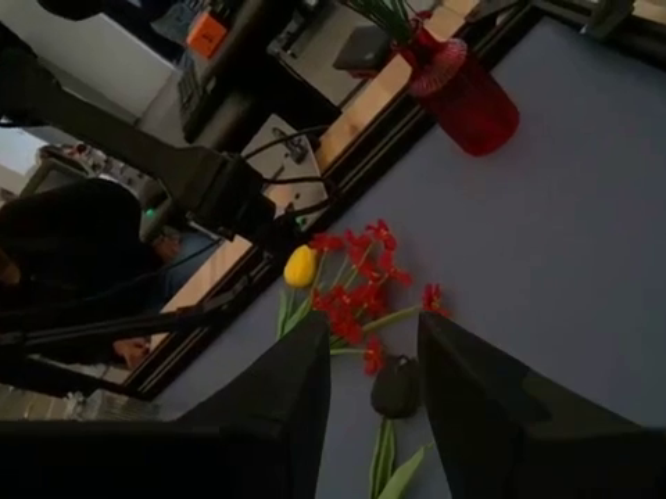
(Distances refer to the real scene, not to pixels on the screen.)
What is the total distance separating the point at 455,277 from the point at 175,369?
443 millimetres

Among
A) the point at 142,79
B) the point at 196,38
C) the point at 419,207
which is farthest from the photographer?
the point at 142,79

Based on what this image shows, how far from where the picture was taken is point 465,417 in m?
0.077

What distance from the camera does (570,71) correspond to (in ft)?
1.222

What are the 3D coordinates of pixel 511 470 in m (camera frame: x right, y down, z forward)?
(0.025, 0.031, 0.062)

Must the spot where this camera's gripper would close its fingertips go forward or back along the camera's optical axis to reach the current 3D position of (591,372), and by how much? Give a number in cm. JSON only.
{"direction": "forward", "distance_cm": 14.9}

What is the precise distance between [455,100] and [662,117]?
14.0 cm

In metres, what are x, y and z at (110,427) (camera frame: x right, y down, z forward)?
(-0.018, 0.014, 0.036)

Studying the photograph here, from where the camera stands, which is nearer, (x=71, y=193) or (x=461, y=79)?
(x=461, y=79)

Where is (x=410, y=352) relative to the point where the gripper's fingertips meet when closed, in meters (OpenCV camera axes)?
(0.050, 0.063, 0.250)

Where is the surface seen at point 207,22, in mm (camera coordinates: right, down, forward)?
(-203, -367, 730)

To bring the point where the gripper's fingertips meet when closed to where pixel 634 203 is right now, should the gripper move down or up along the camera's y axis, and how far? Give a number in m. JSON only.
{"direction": "up", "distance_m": 0.049}

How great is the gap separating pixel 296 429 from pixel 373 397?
0.283 m

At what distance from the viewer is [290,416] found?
6.1 centimetres

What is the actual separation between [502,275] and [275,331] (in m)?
0.271

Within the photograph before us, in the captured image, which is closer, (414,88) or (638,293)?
(638,293)

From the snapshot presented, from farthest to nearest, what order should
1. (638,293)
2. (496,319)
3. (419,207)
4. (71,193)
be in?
(71,193) → (419,207) → (496,319) → (638,293)

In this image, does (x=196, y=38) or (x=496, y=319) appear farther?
(x=196, y=38)

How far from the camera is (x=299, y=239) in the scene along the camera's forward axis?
0.540m

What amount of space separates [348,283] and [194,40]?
548 millimetres

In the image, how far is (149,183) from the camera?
2.945 feet

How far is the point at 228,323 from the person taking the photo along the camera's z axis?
1.951 ft

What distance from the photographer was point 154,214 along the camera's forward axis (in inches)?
34.59

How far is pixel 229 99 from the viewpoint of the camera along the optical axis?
857 millimetres

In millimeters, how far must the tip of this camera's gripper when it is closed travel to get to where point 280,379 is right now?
43

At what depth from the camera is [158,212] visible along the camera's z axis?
0.868m

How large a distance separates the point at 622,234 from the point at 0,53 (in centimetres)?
58.9
